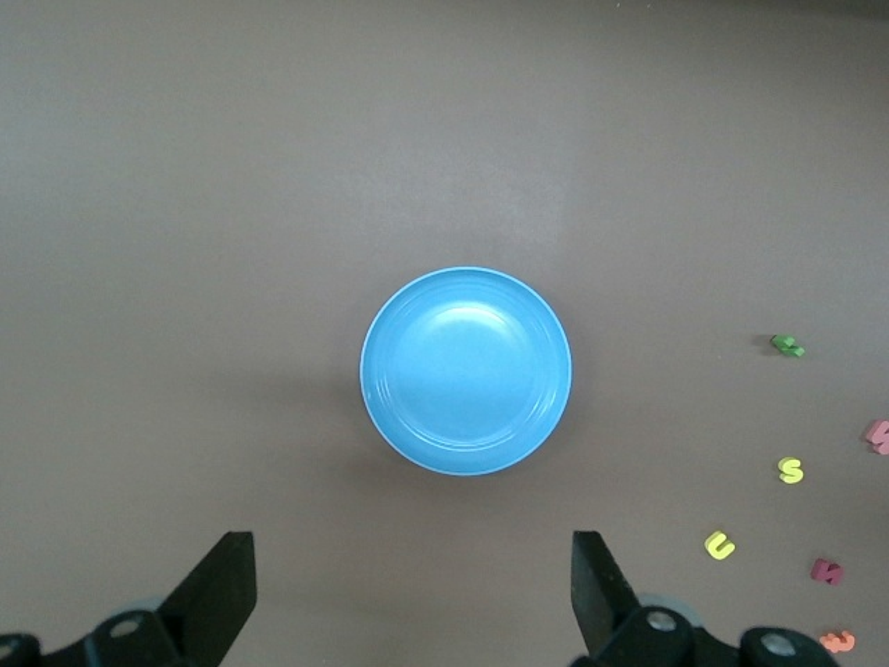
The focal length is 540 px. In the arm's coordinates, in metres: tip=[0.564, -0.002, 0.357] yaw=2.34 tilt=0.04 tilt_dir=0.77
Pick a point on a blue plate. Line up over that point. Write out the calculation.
Blue plate: at (464, 355)
Where the gripper would land: (438, 356)
Offset right in the picture ~ 0.024 m
Offset up in the picture ~ 0.000 m
Picture right, in the arm's axes = (cos(yaw), sin(yaw)) = (cos(2.34), sin(2.34)) = (-0.696, 0.718)
Picture up, in the arm's axes = (-sin(yaw), cos(yaw)) = (-0.718, -0.696)
Move = offset right * picture right + offset up * picture up = 0.024 * (-0.696, 0.718) + 0.000 * (-0.718, -0.696) = (-0.017, 0.017) m
Goal = tip + move = (0.564, -0.002) + (-0.017, 0.017) = (0.547, 0.015) m
Length of the move = sqrt((-0.017)**2 + 0.017**2) = 0.024 m
Lined up to begin with (within 0.02 m)? 0.024 >= 0.02, so no
